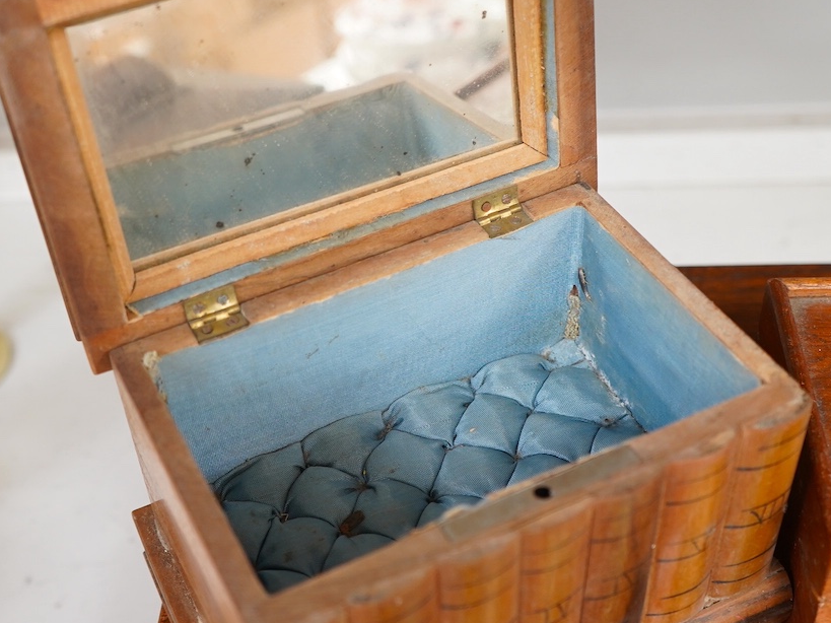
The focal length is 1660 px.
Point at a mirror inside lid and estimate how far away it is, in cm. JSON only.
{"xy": [301, 79], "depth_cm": 52.9}
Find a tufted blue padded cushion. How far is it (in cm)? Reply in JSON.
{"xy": [418, 459], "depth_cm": 54.9}
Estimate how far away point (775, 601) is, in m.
0.517
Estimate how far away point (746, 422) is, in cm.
45.6
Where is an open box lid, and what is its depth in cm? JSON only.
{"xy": [299, 65], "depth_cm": 52.4}
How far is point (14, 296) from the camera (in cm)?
91.6
